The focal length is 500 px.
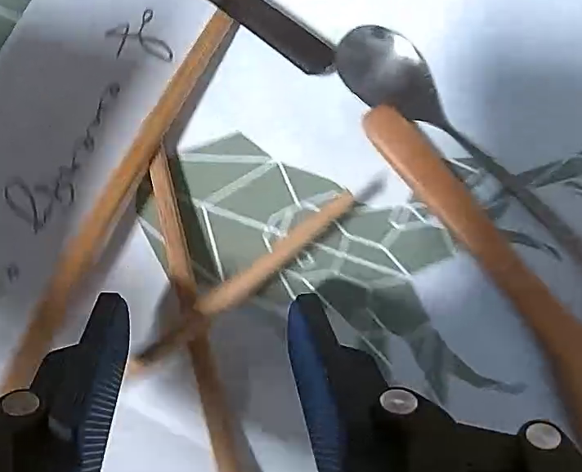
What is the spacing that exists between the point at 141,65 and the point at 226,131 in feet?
0.14

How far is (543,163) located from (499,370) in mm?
60

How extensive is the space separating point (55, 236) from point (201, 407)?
0.07m

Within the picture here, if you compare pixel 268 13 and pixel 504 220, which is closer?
pixel 504 220

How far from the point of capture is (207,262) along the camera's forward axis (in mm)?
143

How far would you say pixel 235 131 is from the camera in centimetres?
15.2

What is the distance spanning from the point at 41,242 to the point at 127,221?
32mm

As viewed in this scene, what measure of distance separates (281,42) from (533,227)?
9.7 cm

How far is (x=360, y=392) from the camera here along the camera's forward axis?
8.8 cm

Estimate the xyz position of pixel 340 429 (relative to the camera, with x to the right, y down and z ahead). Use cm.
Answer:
(0.9, 3.2, 7.9)

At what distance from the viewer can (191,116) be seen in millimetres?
156

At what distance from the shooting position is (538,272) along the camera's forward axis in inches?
5.11

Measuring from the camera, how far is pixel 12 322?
0.14 meters

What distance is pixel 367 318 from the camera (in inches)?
5.27

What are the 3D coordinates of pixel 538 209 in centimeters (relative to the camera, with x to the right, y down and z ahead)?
(7.2, -0.6, 13.4)

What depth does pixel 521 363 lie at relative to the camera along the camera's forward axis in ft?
0.41

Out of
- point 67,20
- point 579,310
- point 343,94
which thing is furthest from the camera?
point 67,20

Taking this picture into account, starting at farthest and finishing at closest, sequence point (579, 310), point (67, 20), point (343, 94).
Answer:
point (67, 20)
point (343, 94)
point (579, 310)

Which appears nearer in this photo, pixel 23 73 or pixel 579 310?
pixel 579 310

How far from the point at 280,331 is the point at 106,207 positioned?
6.3 centimetres

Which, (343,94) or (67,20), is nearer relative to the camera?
(343,94)

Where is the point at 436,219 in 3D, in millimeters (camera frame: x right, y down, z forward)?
(41, -4, 138)

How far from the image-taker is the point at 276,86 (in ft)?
0.50
